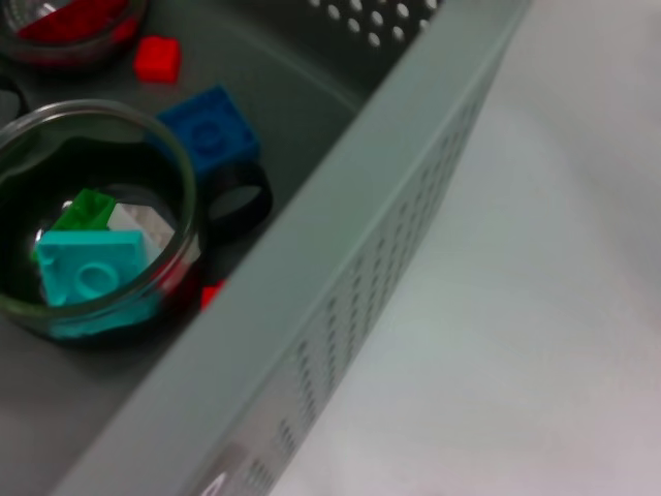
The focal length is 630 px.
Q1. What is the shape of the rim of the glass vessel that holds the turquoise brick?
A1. The rim of the glass vessel is round.

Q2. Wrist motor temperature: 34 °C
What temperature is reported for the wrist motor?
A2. 34 °C

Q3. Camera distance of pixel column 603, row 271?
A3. Its depth is about 24.3 cm.

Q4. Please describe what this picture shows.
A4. The picture shows a grey perforated container on a pale surface, holding glass vessels, colourful toy bricks and a black ring-shaped item.

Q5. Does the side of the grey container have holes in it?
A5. Yes, it does.

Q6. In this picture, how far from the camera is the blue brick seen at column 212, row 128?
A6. 24.5 cm, roughly.

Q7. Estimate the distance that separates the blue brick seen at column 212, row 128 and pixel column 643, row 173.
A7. About 17.6 cm apart.

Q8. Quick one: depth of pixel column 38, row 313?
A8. I'd estimate 17.7 cm.

